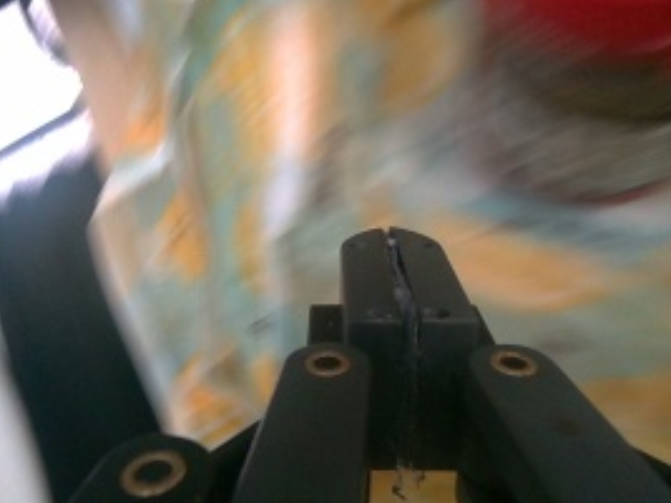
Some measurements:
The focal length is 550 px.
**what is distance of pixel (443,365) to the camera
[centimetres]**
I'd say 7.6 centimetres.

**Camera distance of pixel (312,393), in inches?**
The camera is 2.5 inches from pixel (312,393).

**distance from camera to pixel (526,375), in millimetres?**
Depth: 68 millimetres.

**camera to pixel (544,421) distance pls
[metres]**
I'd say 0.059 metres.

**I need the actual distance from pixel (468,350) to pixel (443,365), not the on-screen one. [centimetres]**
Best guess: 0.4 centimetres.

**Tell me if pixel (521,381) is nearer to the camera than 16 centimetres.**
Yes

